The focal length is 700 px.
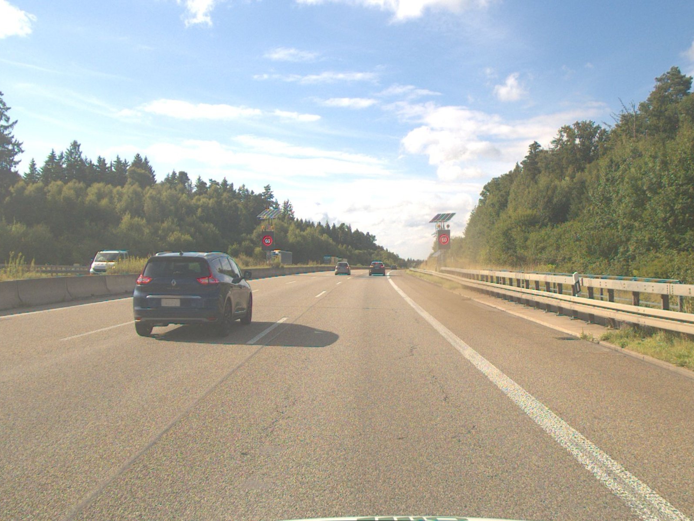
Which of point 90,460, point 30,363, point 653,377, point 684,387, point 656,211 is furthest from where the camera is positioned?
point 656,211

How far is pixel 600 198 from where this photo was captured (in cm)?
6582

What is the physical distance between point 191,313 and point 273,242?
220ft

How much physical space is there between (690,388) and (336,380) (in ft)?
14.9

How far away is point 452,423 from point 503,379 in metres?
2.78

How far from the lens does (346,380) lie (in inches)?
363

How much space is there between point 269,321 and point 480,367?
8.50m

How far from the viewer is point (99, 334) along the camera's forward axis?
14.6 m

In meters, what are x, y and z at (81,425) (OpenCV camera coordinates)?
(-2.47, 1.46, 6.63)

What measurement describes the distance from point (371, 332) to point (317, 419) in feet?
28.3

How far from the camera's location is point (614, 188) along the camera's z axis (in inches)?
2529

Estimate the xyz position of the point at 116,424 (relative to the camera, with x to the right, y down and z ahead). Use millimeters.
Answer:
(-2160, 1463, 6658)

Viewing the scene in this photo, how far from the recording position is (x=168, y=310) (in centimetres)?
1198

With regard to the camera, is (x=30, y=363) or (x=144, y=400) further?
(x=30, y=363)

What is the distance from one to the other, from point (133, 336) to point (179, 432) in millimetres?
8544

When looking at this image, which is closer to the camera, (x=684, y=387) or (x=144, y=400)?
(x=144, y=400)

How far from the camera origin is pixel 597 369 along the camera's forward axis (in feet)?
33.8

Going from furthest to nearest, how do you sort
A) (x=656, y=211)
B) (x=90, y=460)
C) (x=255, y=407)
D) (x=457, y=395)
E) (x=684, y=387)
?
(x=656, y=211)
(x=684, y=387)
(x=457, y=395)
(x=255, y=407)
(x=90, y=460)

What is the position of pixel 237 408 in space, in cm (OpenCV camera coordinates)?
(-115, 149, 746)

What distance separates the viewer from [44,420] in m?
6.84

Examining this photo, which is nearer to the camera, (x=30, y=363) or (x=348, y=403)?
(x=348, y=403)

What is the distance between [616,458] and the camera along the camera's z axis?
5.49 meters

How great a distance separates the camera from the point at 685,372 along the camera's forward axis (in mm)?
9789
